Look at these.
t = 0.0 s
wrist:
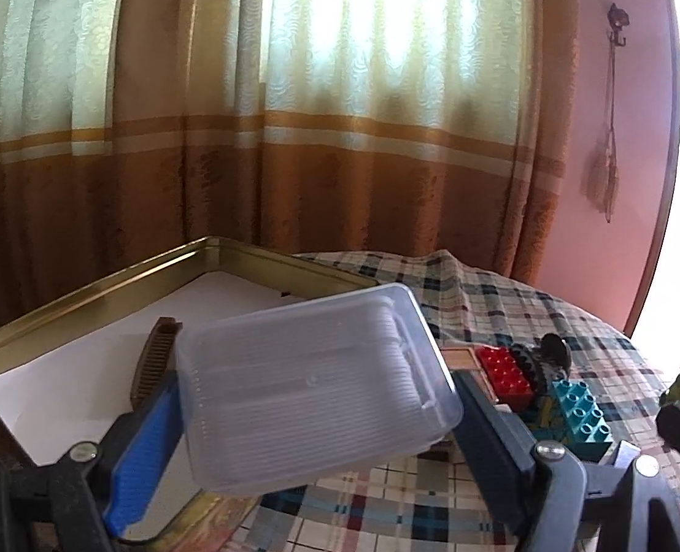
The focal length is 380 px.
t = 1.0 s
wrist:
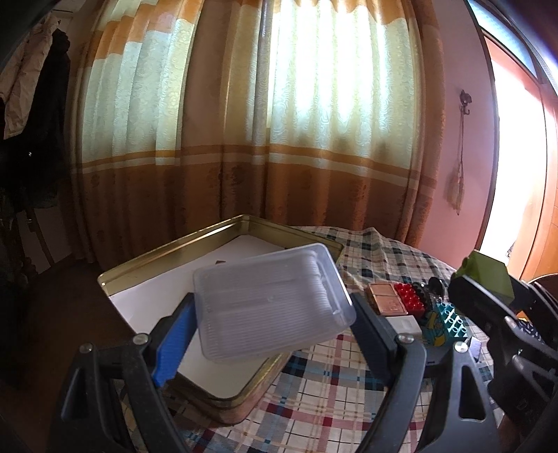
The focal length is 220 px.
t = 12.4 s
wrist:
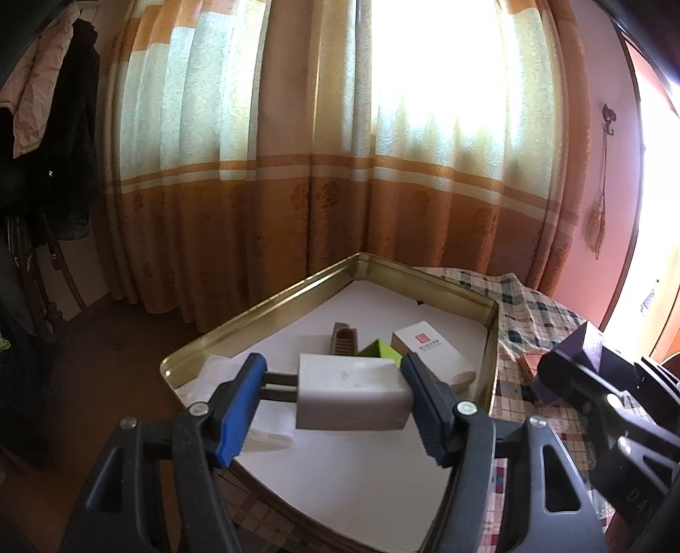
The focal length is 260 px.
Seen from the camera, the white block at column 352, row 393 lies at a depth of 9.0 cm.
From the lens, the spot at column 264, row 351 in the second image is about 8.8 cm away.
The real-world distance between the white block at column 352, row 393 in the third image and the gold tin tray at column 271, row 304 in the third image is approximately 15.5 cm.
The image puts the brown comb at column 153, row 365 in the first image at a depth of 22.4 cm.
